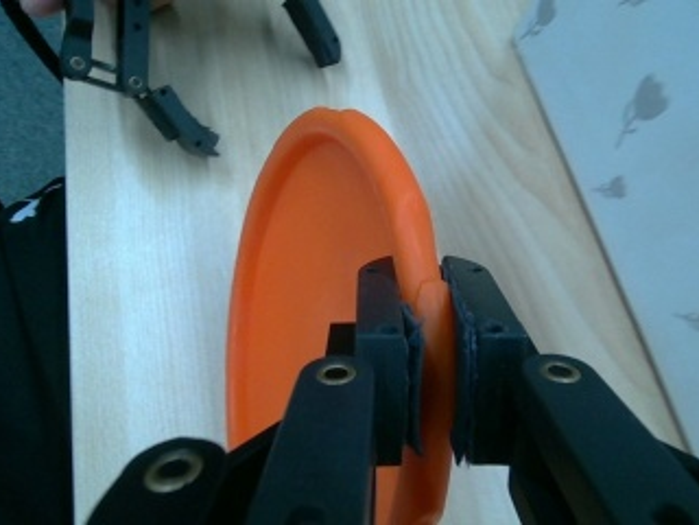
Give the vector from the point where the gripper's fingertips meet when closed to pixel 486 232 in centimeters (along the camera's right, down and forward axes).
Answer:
(5.7, -2.2, 14.1)

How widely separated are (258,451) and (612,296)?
232 mm

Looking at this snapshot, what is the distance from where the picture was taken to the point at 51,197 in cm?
34.2

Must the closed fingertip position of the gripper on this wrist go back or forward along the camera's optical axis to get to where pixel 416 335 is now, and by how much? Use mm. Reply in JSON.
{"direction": "back", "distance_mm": 26}

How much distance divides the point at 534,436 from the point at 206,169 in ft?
0.752

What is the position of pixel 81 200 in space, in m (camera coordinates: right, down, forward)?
(-0.134, -0.031, 0.248)

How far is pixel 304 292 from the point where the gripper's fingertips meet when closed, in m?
0.090

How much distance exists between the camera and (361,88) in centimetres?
28.5

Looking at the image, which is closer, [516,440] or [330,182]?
[516,440]

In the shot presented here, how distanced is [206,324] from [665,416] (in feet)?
0.740

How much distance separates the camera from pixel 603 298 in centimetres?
24.1

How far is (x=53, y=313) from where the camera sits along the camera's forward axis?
11.57 inches

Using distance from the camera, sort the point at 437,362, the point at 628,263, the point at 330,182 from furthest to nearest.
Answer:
the point at 628,263
the point at 330,182
the point at 437,362

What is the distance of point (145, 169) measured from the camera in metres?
0.256

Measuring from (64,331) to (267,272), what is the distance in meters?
0.157

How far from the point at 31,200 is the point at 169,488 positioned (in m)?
0.366

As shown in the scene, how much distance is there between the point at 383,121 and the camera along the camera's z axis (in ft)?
0.908

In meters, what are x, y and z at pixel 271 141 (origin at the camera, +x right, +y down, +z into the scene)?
(-0.043, -0.067, 0.267)

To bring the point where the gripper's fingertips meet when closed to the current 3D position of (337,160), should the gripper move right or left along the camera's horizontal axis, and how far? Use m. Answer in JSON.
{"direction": "left", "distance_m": 0.021}

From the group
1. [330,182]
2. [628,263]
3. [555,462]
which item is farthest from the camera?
[628,263]

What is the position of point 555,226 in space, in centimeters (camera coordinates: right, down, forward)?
(11.5, -2.0, 25.6)

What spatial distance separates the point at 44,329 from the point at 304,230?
0.194m

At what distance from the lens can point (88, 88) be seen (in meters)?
0.273

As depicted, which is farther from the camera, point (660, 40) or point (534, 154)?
point (534, 154)

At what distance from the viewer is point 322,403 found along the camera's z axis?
6.6cm

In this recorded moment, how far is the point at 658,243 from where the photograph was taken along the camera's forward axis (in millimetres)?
213

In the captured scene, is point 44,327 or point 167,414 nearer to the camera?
point 167,414
